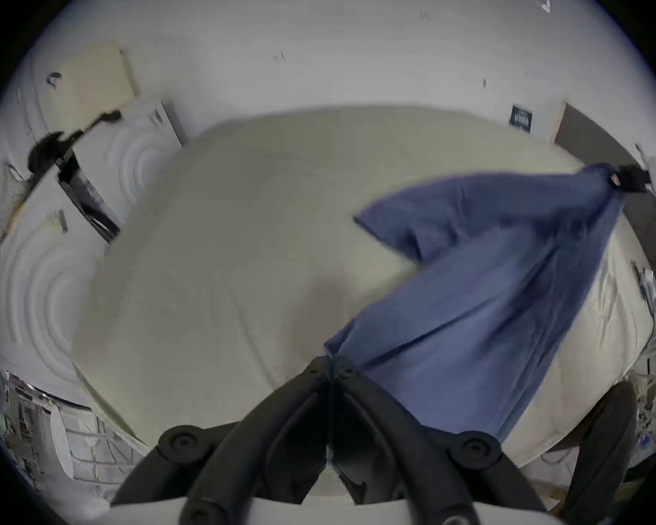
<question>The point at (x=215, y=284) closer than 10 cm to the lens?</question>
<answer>Nope.</answer>
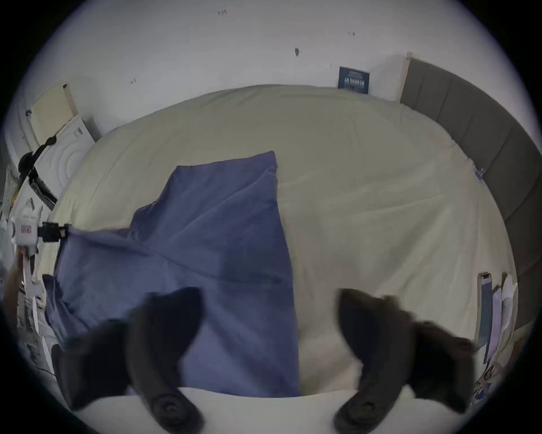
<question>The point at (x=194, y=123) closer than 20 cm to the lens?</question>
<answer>Nope.</answer>
